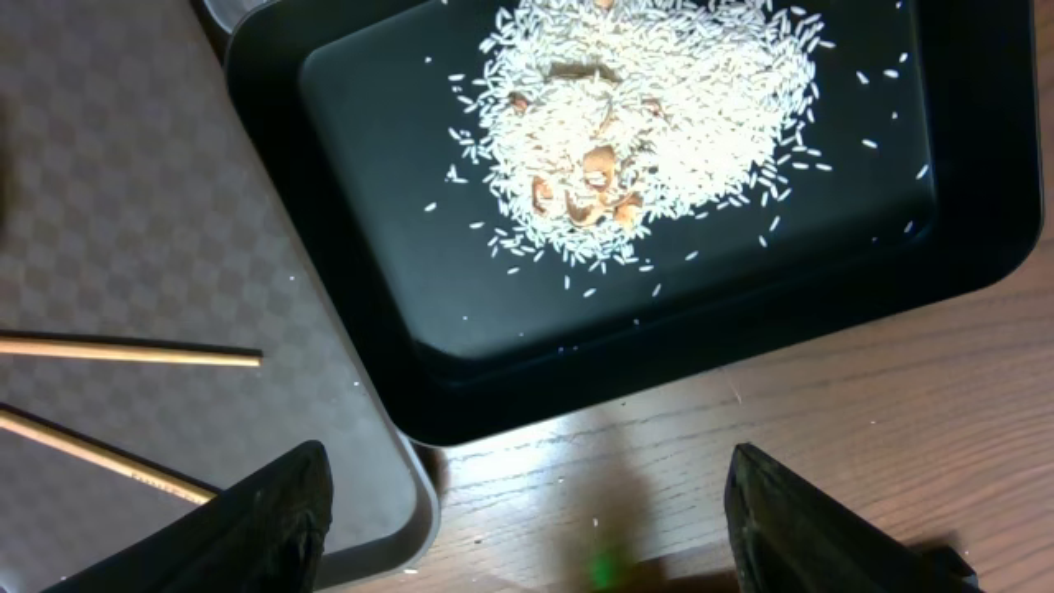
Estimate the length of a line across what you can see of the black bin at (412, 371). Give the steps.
True size ~ 29.4 cm
Edge pixels: (293, 223), (1041, 223)
Size in the image = 1041 - 293 = 748 px
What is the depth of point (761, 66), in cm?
22.1
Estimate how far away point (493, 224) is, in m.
0.25
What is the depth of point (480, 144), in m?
0.23
